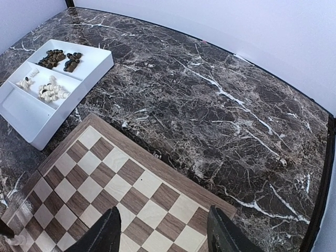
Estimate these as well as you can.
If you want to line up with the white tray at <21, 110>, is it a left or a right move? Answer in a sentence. In this image, the white tray at <21, 110> sits on the gripper's left.
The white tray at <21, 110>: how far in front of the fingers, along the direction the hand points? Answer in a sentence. The fingertips would draw level with the white tray at <21, 110> after a forward move of 10.3 inches.
